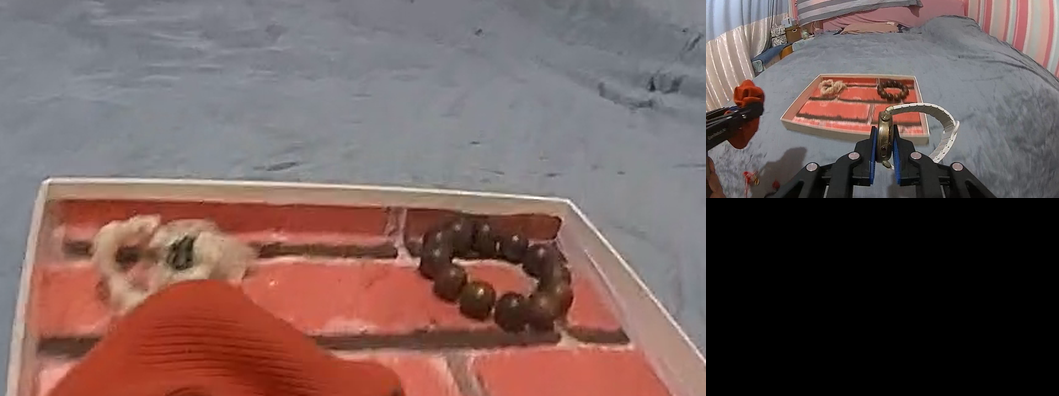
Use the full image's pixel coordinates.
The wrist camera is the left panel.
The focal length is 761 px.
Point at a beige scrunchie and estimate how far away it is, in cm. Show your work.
Position in the image: (160, 256)
Edges: (96, 273), (231, 234)
Size in pixels = √((231 − 96)² + (273 − 234)²) = 141 px
True size ≈ 7.2 cm
Distance from the camera = focal length × true size / size in pixels = 761 × 7.2 / 141 = 38.9 cm
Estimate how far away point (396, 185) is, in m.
0.52
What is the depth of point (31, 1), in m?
0.80
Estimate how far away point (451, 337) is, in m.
0.39
